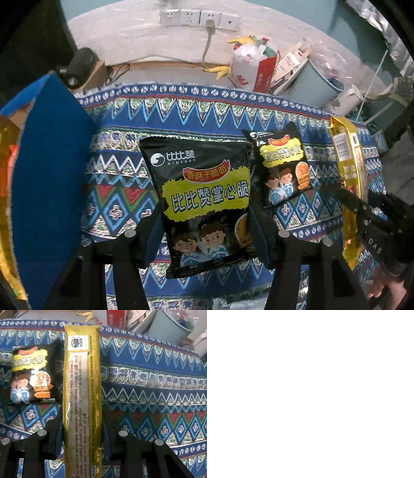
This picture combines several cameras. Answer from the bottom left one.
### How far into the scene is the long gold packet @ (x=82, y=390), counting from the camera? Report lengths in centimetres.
9.7 centimetres

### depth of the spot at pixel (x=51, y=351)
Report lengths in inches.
6.2 inches

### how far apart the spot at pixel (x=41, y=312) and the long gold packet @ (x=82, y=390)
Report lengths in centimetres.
90.7 centimetres

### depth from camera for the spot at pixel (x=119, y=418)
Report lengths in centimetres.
18.3 centimetres

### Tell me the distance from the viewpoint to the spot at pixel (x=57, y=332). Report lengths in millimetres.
182 millimetres

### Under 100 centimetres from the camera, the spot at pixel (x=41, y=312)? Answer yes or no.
yes

